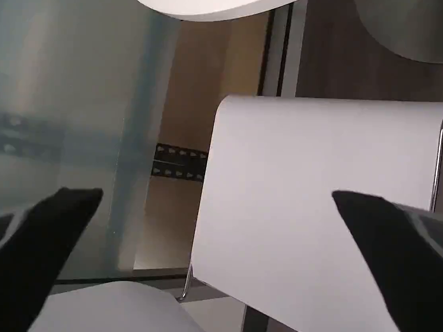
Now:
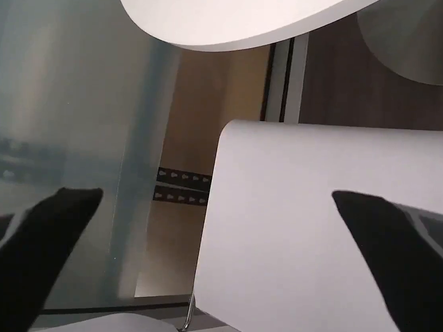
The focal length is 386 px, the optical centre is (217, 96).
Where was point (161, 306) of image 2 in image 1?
[159, 278]
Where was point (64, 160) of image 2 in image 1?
[63, 136]
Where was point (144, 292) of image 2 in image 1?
[143, 264]
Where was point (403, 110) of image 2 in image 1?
[397, 88]
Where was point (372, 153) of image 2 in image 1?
[364, 125]
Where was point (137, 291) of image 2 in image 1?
[136, 264]
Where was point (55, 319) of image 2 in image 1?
[56, 291]
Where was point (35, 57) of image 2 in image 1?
[34, 34]
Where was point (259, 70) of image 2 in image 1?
[255, 50]
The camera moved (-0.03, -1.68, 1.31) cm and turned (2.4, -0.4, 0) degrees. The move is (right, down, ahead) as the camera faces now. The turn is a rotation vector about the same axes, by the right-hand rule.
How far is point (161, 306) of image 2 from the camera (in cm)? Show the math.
Match in image 1: (159, 278)
Lens distortion: too large to triangulate
Estimated depth ≈ 93.7 cm
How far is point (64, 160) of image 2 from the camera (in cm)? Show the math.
Match in image 1: (63, 136)
Lens distortion: small
Corrected for the turn = (63, 136) rotated by (-2.4, 0.4, 0) degrees = (65, 152)
Parallax in y = 152 - 160 = -8 px, too small to triangulate
Estimated depth ≈ 82.8 cm
